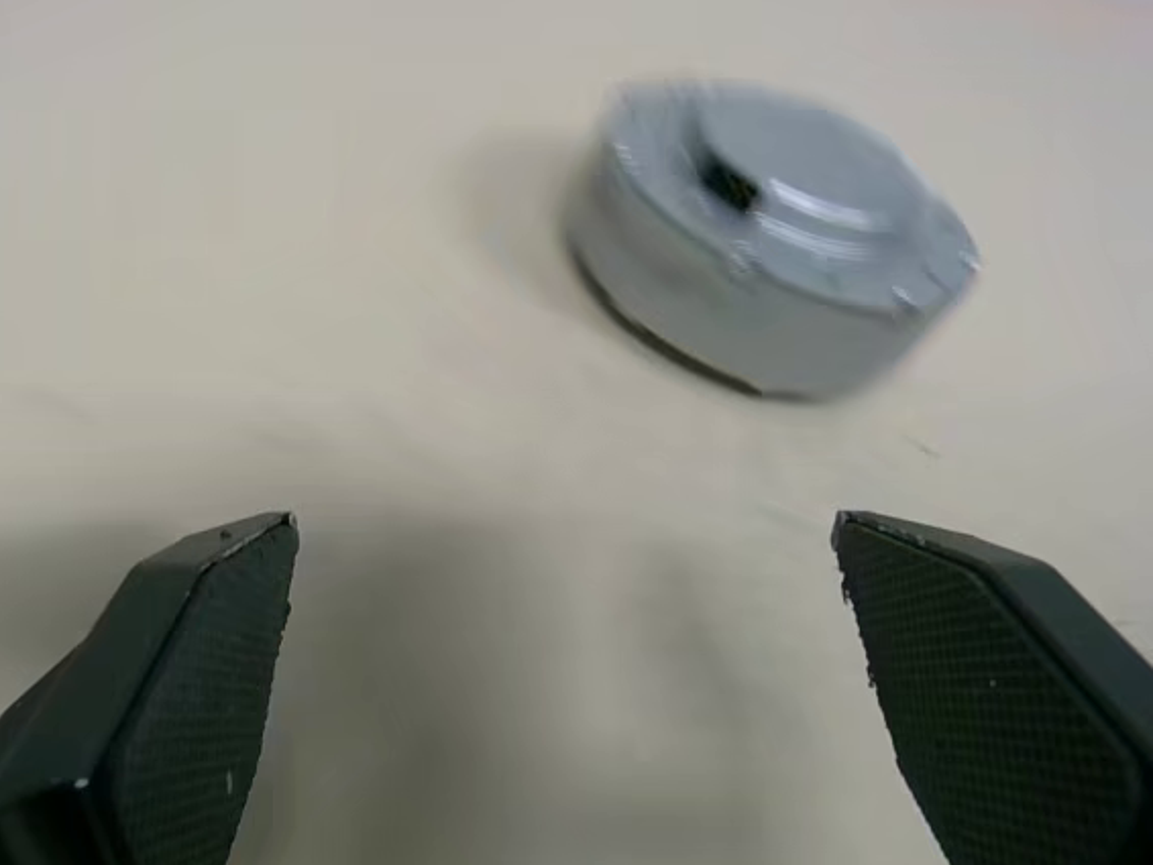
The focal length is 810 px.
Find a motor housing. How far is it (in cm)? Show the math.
Pixel: (705, 318)
Endpoints: (592, 152), (935, 323)
Apparent span = sqrt((935 - 592)^2 + (323 - 152)^2) = 383 px
True span ≈ 7.7 cm
Depth = focal length * true span / apparent span = 810 * 7.7 / 383 = 16.3 cm
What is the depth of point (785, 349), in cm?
15.7
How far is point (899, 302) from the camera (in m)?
0.15
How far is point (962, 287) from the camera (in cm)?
16.4
